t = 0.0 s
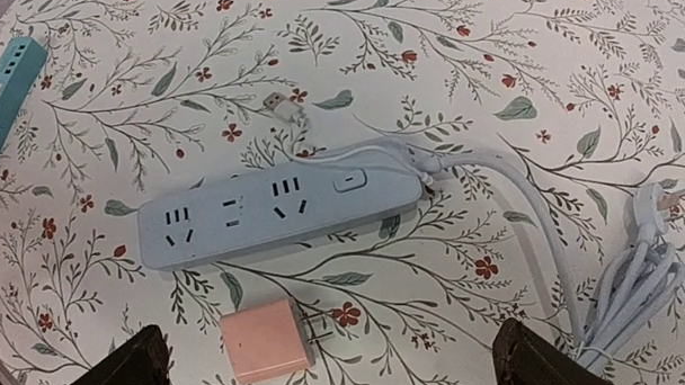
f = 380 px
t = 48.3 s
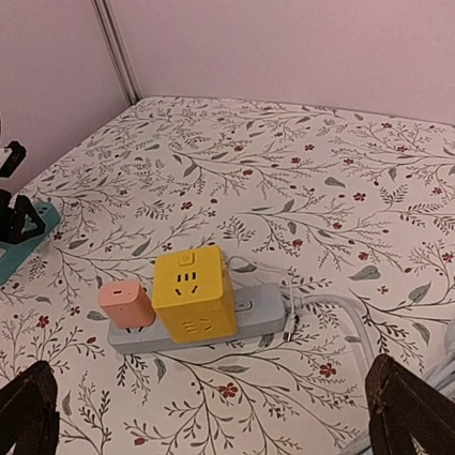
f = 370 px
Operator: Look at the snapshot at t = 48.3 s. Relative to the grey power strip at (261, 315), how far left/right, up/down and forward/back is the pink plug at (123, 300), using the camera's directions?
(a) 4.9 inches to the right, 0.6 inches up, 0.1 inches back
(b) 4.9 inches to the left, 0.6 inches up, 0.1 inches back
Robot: (b)
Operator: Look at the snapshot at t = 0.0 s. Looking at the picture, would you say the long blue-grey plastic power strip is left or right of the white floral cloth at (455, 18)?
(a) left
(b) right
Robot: (a)
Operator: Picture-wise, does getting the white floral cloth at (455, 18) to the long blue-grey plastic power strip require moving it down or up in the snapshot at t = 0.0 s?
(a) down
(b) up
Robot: (a)
